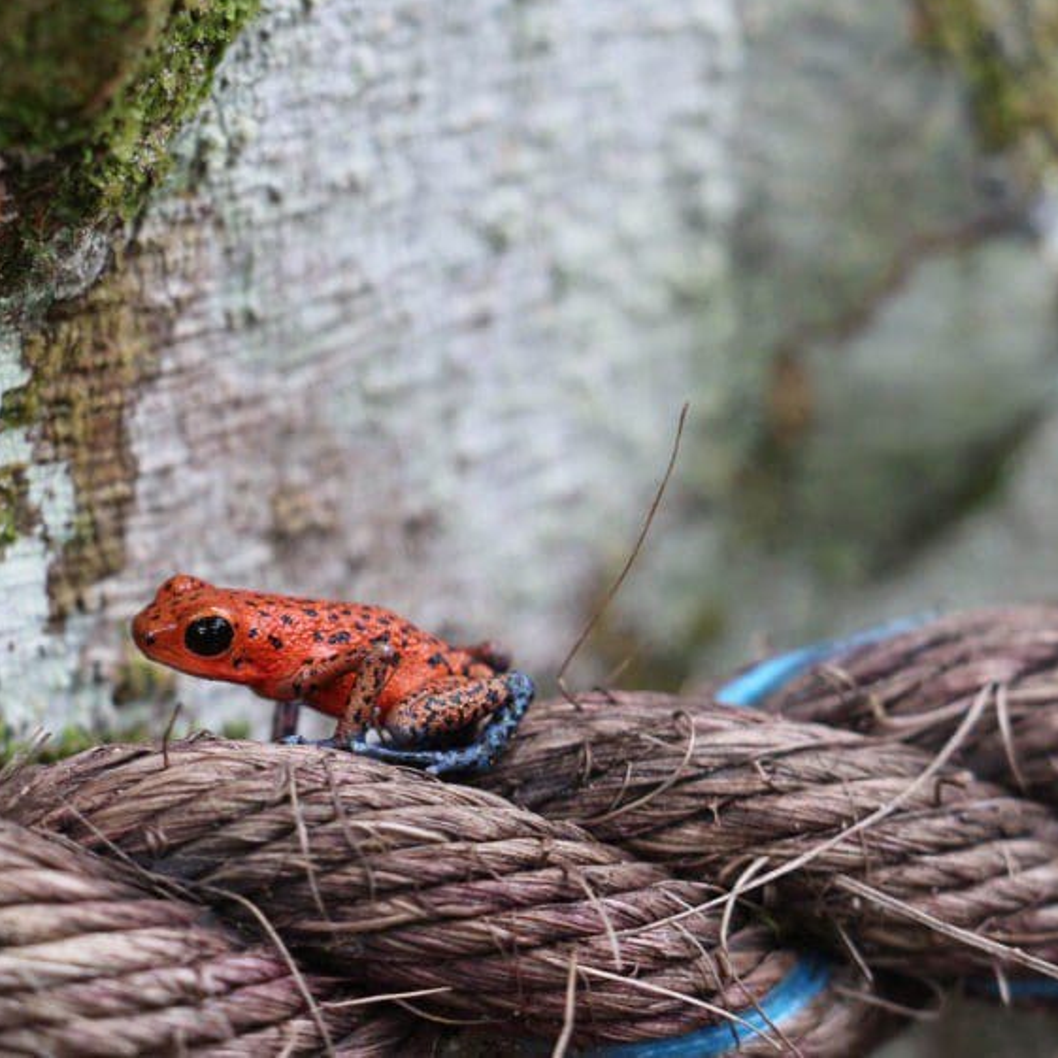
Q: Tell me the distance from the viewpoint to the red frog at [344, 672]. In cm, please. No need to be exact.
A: about 15 cm
